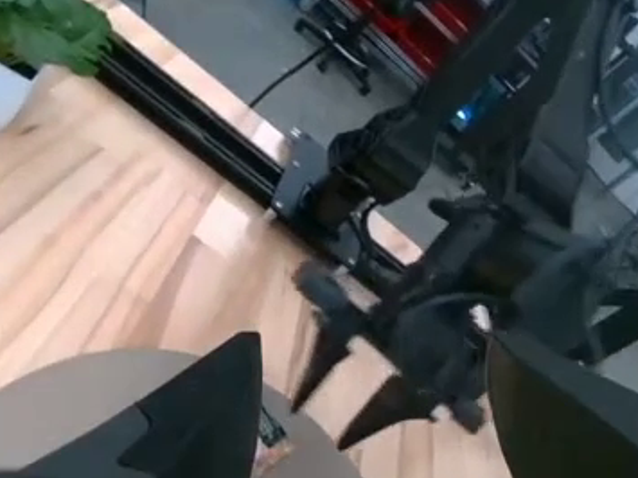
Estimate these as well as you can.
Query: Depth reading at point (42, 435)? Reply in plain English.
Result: The picture puts point (42, 435) at a depth of 344 mm.
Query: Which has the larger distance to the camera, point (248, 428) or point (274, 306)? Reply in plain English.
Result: Comparing how far point (248, 428) and point (274, 306) are from the camera, the farther is point (274, 306).
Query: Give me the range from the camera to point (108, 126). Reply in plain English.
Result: Along the camera's viewing axis, point (108, 126) is 576 mm out.
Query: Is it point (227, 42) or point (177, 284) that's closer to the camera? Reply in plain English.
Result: Between point (227, 42) and point (177, 284), the one more in the foreground is point (177, 284).
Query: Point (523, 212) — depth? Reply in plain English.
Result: Point (523, 212) lies at roughly 387 mm from the camera.
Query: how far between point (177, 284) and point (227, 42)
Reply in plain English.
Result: Measured point to point, point (177, 284) and point (227, 42) are 2753 mm apart.
